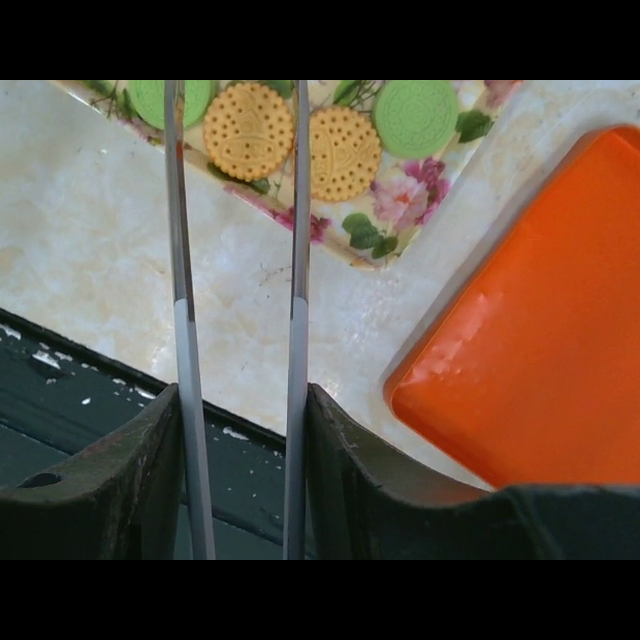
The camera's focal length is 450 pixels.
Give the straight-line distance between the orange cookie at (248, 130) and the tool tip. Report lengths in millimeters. About 152 mm straight-line.
